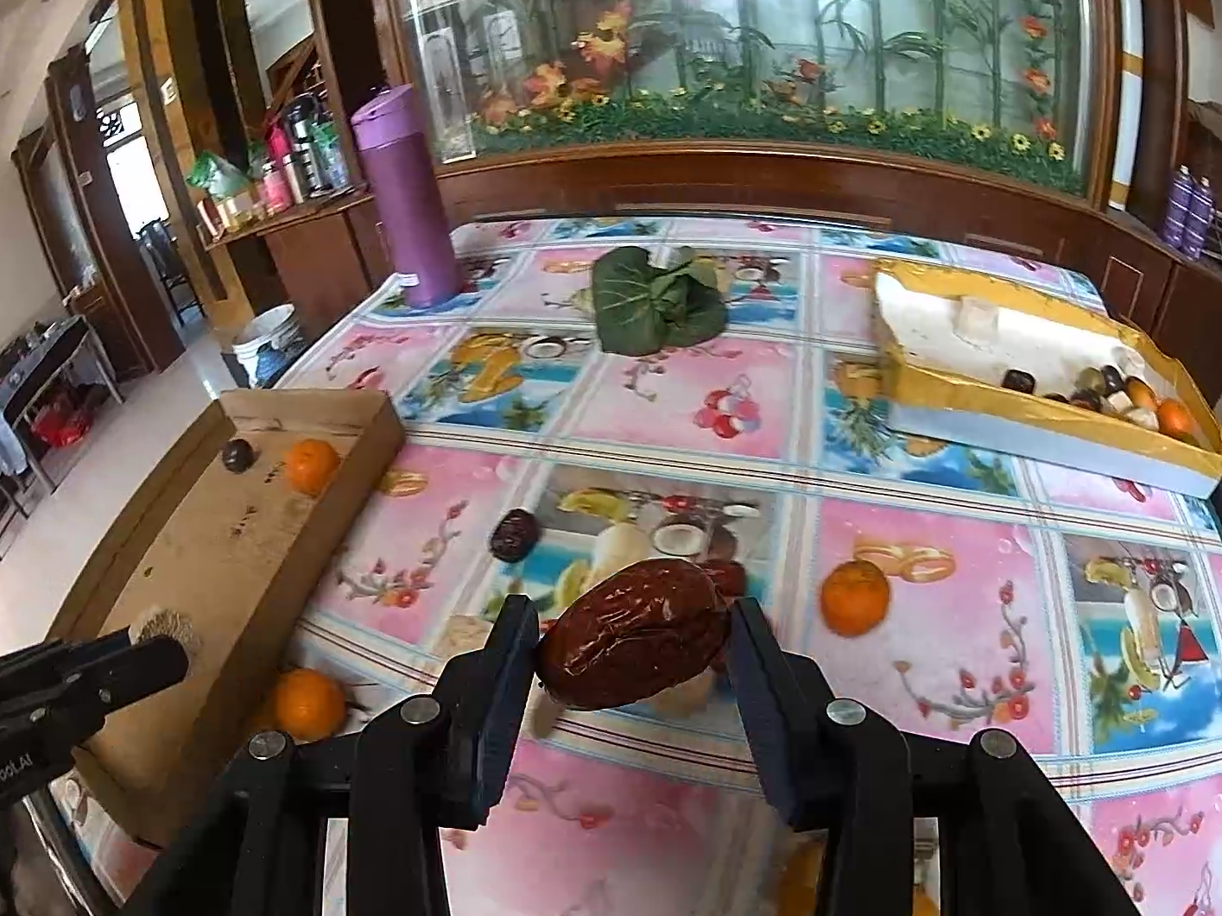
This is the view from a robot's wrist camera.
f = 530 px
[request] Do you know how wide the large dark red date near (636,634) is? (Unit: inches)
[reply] 1.0
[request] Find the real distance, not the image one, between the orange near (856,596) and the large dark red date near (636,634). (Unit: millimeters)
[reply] 129
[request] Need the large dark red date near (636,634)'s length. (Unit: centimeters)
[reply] 4.2
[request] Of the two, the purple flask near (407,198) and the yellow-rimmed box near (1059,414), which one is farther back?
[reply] purple flask
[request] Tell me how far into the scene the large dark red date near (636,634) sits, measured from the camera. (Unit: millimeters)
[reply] 102
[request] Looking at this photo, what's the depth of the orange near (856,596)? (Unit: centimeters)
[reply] 19.3
